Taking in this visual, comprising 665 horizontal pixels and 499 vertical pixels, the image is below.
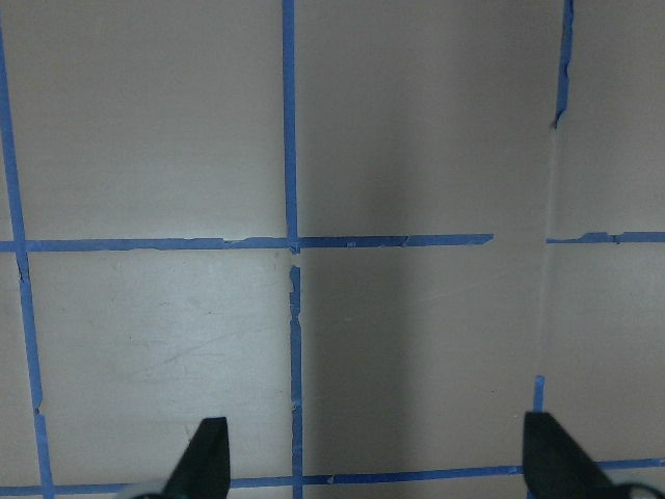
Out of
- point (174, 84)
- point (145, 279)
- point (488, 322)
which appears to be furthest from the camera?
point (488, 322)

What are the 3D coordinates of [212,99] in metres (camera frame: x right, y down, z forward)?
(-0.106, -0.131, 0.415)

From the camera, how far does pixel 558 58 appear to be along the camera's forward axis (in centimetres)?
42.8

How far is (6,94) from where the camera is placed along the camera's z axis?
0.404m

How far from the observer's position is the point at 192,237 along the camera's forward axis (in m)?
0.434

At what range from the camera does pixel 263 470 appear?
18.79 inches

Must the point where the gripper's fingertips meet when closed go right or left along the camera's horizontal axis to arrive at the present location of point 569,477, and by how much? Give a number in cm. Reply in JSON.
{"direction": "right", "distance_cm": 4.4}

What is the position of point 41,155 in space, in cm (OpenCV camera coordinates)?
(-25.4, -8.3, 41.4)

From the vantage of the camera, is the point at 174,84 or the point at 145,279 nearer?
the point at 174,84

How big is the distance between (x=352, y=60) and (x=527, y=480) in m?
0.363

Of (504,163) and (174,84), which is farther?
(504,163)

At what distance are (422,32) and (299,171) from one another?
160 mm

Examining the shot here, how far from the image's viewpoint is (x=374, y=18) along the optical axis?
1.354ft

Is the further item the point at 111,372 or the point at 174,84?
the point at 111,372

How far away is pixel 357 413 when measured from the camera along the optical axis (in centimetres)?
47.3

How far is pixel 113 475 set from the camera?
1.536ft

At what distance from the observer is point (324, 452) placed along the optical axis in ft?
1.569

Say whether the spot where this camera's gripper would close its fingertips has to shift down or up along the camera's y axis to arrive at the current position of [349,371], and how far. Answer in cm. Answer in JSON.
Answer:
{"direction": "down", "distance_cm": 5.9}

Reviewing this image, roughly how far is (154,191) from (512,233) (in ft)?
1.081

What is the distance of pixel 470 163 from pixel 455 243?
7.4cm

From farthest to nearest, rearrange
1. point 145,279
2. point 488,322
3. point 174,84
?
1. point 488,322
2. point 145,279
3. point 174,84

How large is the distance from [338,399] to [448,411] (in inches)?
4.37

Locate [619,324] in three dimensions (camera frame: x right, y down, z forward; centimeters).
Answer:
(28.1, 7.3, 47.6)

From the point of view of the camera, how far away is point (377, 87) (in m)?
0.423

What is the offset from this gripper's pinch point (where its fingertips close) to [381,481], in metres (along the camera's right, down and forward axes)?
(0.035, 0.176, 0.327)

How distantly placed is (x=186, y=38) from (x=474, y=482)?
19.84 inches

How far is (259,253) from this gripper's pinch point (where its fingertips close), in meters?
0.297
